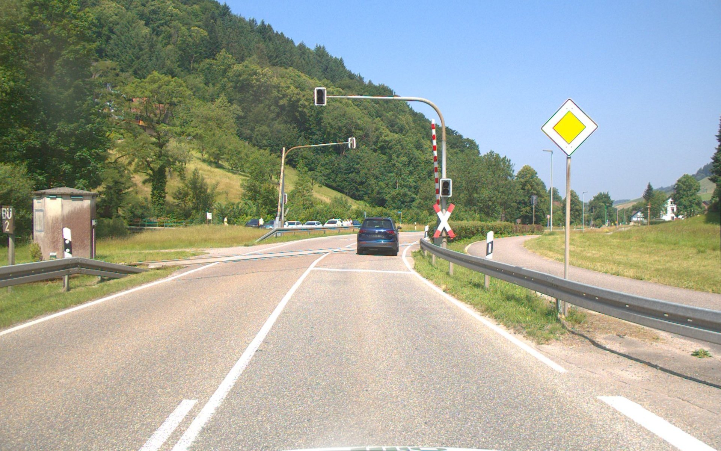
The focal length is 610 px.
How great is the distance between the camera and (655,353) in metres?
7.18

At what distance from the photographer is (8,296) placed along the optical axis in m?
11.3

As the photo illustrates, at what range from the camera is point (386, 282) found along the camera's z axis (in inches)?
607

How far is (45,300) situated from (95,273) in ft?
7.34

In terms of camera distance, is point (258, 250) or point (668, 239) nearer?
point (668, 239)

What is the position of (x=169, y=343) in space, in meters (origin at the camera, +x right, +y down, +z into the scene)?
(-2.40, 1.41, 7.39)

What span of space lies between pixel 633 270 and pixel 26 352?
14.0 metres

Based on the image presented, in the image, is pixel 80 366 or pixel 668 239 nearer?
pixel 80 366

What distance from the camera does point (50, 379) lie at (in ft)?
18.5

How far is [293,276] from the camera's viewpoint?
16.3 metres

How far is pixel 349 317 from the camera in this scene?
9541mm

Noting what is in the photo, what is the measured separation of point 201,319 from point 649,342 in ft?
20.3

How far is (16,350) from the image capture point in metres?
6.78

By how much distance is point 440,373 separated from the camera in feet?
20.7

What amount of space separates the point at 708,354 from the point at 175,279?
11.9 metres

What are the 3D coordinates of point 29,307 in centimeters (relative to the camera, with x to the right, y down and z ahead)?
(-521, 127, 938)

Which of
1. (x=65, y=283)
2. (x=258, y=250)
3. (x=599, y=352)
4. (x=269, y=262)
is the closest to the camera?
(x=599, y=352)

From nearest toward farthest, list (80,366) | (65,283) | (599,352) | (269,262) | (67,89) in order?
1. (80,366)
2. (599,352)
3. (65,283)
4. (269,262)
5. (67,89)

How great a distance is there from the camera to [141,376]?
19.3 ft

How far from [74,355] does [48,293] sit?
16.9 feet

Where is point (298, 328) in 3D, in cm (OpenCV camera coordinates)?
(-96, 144, 857)

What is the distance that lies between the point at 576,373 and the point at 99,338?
570cm

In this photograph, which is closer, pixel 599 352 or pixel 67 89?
pixel 599 352
